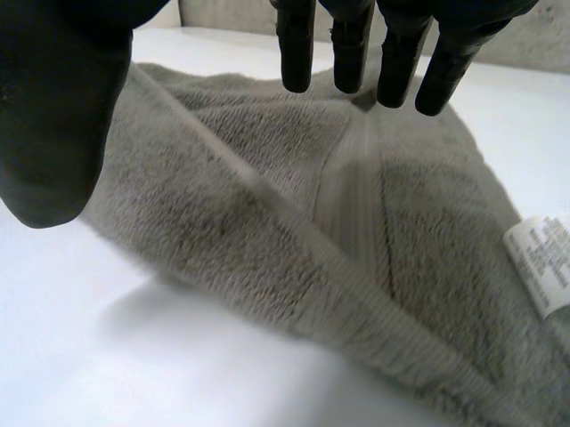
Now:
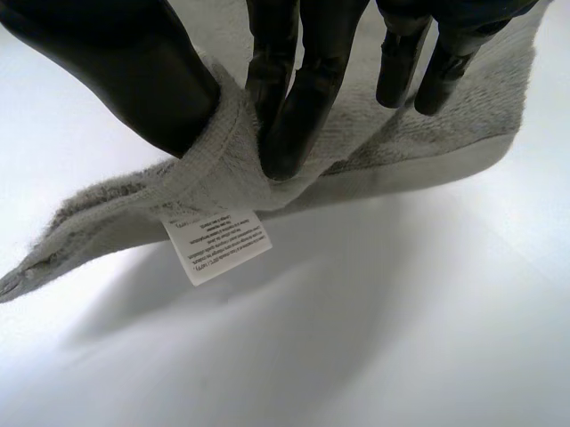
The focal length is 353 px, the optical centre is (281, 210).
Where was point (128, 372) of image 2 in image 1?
out of view
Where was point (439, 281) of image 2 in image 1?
out of view
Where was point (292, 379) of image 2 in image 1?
out of view
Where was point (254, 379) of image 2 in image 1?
out of view
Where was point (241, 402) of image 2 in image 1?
out of view
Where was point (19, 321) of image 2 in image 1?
out of view
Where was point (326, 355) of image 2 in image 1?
out of view
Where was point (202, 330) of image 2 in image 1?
out of view
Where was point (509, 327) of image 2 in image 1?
out of view
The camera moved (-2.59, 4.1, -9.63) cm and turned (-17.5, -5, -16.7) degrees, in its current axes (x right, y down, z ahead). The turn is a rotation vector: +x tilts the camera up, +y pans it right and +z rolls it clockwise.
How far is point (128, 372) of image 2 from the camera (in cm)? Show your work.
Same point in image 1: out of view, so can't triangulate
Estimated depth ≈ 22.7 cm
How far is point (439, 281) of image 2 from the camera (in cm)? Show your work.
Same point in image 1: out of view, so can't triangulate
Estimated depth ≈ 24.5 cm
